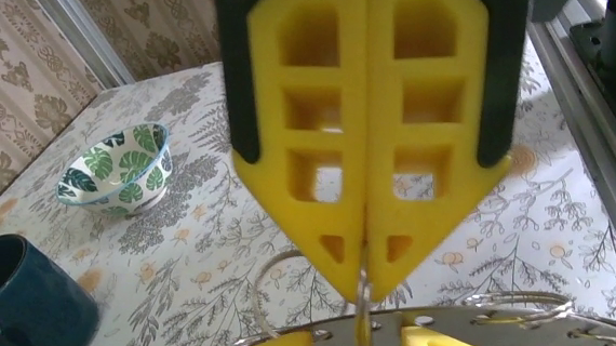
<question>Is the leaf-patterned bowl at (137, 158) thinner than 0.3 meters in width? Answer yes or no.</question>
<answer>yes</answer>
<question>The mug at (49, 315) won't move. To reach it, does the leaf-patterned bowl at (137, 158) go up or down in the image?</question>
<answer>down</answer>
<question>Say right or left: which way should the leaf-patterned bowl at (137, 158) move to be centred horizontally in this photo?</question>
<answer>right</answer>
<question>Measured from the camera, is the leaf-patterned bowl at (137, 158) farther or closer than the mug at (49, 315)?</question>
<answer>farther</answer>
